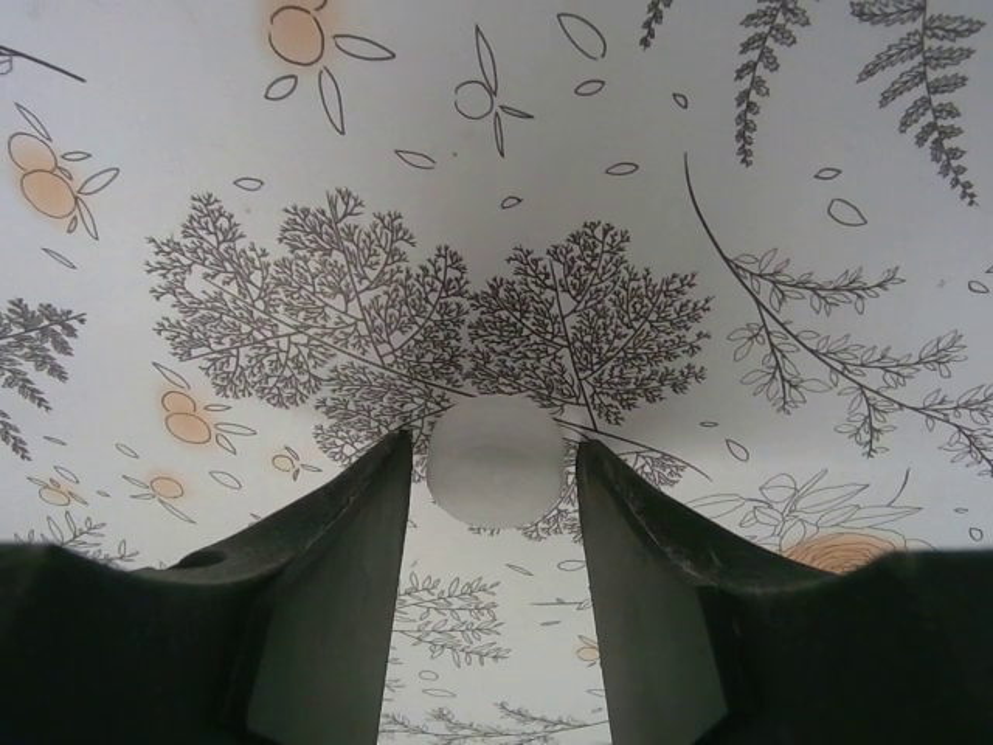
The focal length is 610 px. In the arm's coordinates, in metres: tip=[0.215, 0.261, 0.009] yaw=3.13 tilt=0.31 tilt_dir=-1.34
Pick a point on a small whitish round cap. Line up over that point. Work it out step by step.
Small whitish round cap: pixel (498, 449)
Where the gripper would land: (492, 448)
Gap right in the image: about 0.003 m
Gap up in the image: about 0.007 m
Image right, in the arm's axes = (cos(yaw), sin(yaw)) = (cos(3.13), sin(3.13)) = (-1.000, 0.012)
Image up, in the arm's axes = (-sin(yaw), cos(yaw)) = (-0.012, -1.000)
Move = gap right * image right + gap up * image up = 0.003 * (-1.000, 0.012) + 0.007 * (-0.012, -1.000) = (-0.003, -0.007) m
Goal = tip + move = (0.215, 0.261) + (-0.003, -0.007) = (0.212, 0.254) m
Length of the move = sqrt((-0.003)^2 + (-0.007)^2) = 0.008 m
Lined up to begin with (within 0.02 m)? 0.008 < 0.02, so yes
